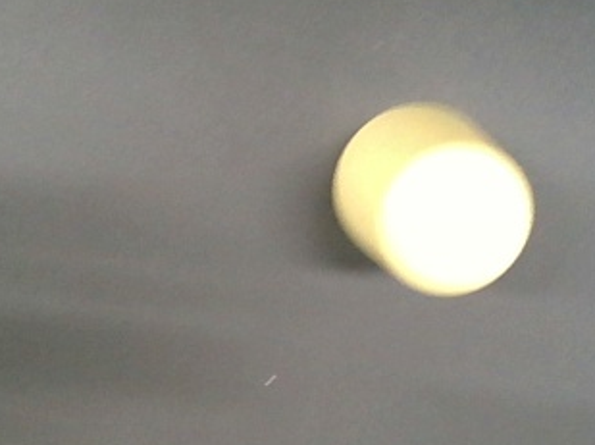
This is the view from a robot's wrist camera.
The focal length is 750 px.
Input: If something struck the yellow cup on its right as seen in the photo, would the yellow cup move toward the middle or the edge of the frame? Answer in JSON.
Output: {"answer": "the middle"}
Input: Would a gripper nudging the yellow cup straight to the image's vertical midline push it right or left? Answer in JSON.
Output: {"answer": "left"}
